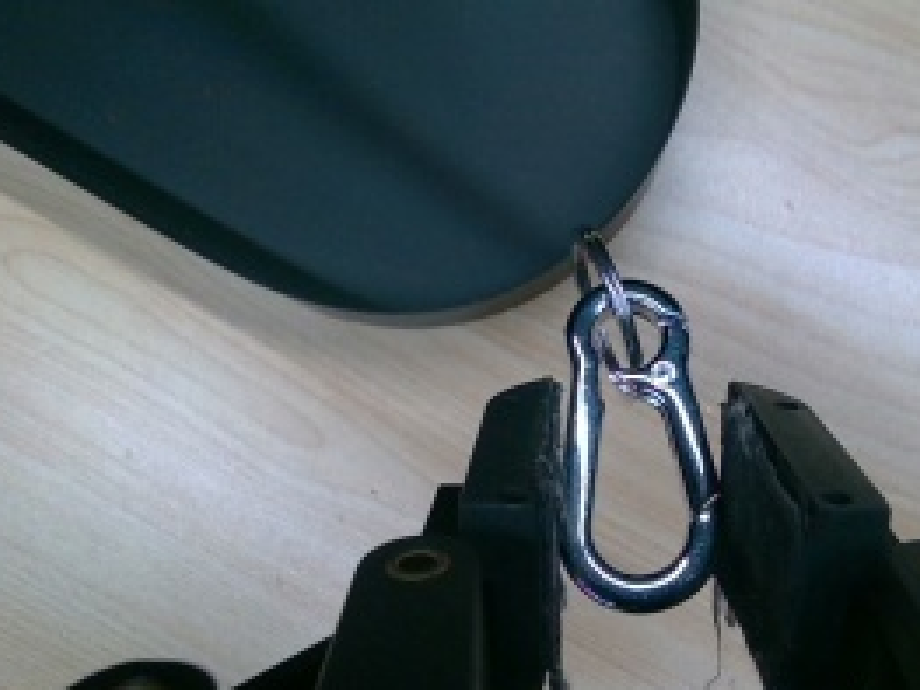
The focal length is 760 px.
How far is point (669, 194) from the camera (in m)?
0.216
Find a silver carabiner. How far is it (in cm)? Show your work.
Position in the image: (655, 383)
Edge pixels: (568, 446), (708, 446)
Size in the image = 708 - 568 = 140 px
Real size ≈ 1.8 cm
Depth = focal length * real size / size in the image = 760 * 1.8 / 140 = 9.8 cm
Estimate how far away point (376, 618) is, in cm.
6.5
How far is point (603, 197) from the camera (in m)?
0.213
